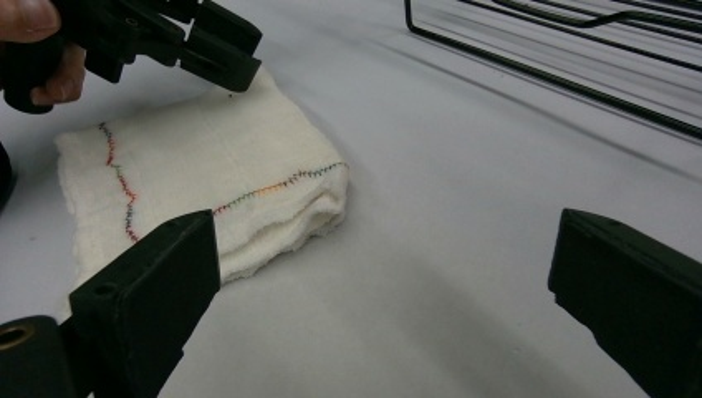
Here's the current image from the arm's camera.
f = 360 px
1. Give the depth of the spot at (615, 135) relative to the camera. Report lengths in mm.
181 mm.
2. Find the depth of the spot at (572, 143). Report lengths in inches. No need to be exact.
7 in.
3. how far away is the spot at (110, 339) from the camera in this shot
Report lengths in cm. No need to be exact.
6 cm.
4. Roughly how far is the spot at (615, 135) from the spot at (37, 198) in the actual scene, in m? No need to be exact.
0.34 m.
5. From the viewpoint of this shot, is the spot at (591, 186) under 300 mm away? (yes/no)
Yes.
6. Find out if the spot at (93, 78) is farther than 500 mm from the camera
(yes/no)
No.
